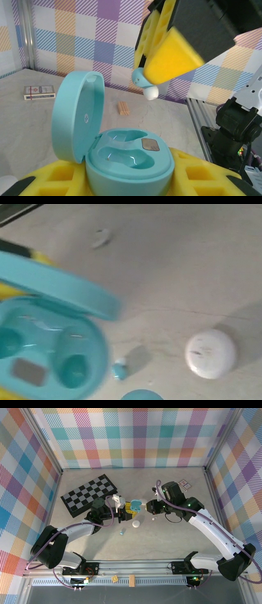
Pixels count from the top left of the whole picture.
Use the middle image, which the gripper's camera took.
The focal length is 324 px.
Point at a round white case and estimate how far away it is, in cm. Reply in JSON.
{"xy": [210, 353], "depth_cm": 31.4}
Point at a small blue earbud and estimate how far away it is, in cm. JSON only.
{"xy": [119, 370], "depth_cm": 37.0}
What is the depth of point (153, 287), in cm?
38.2
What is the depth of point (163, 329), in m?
0.366
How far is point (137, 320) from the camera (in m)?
0.384
